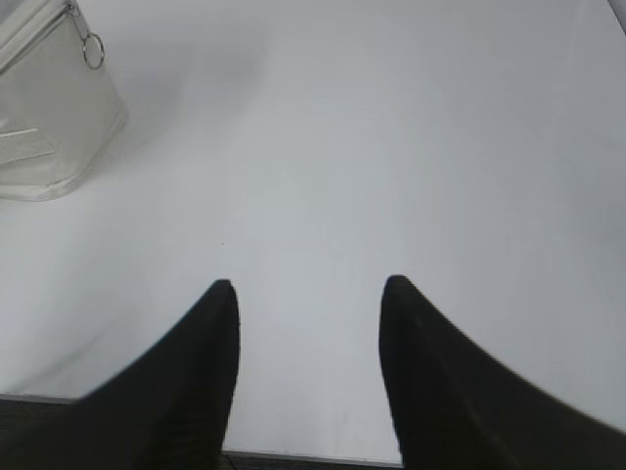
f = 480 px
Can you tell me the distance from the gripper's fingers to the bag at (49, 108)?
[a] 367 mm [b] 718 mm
[a] 367 mm
